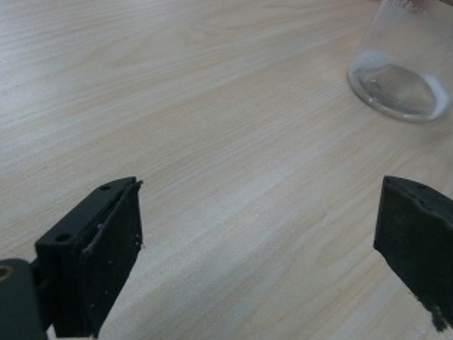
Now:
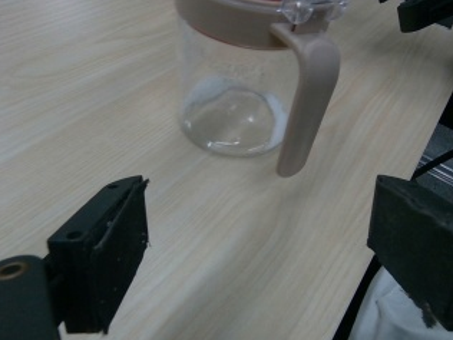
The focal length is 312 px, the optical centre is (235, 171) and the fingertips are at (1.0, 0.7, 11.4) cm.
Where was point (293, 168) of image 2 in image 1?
out of view
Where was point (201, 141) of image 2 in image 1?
[371, 101]
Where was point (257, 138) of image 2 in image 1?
[423, 107]
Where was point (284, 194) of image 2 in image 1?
[450, 159]
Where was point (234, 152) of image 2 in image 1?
[400, 117]
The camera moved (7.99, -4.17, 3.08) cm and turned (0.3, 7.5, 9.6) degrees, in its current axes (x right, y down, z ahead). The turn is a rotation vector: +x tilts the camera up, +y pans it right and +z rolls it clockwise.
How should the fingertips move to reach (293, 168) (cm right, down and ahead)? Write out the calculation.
In image 1: out of view, so can't triangulate
Depth by eye ≈ 15.7 cm
Right of the camera = (x - centre x) · depth / focal length = (293 - 235) · 15.7 / 312 = 2.9 cm
Down from the camera = (y - centre y) · depth / focal length = (168 - 171) · 15.7 / 312 = -0.2 cm
Offset = (right, down, depth) - fingertips = (2.9, -0.2, 15.7) - (1.0, 0.7, 11.4) = (1.9, -0.9, 4.3) cm
Between the fingers? no
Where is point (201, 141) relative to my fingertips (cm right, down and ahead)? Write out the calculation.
In image 1: (371, 101)
Lens distortion: small
Corrected for the turn = (371, 101) rotated by (-0.3, -7.5, -9.6) degrees = (312, 88)
Parallax in x = 312 - 201 = 111 px
Pixels from centre = 312 - 235 = 77 px
Depth = (focal length · move right - pixels from centre · move ahead) / parallax = (312 · 7.99 - 77 · 3.08) / 111 = (2492.88 - 237.16) / 111 = 2255.72 / 111 = 20.3 cm
Right of the camera = (x - centre x) · depth / focal length = (201 - 235) · 20.3 / 312 = -2.2 cm
Down from the camera = (y - centre y) · depth / focal length = (141 - 171) · 20.3 / 312 = -2.0 cm
Offset = (right, down, depth) - fingertips = (-2.2, -2.0, 20.3) - (1.0, 0.7, 11.4) = (-3.2, -2.7, 8.9) cm
Between the fingers? no
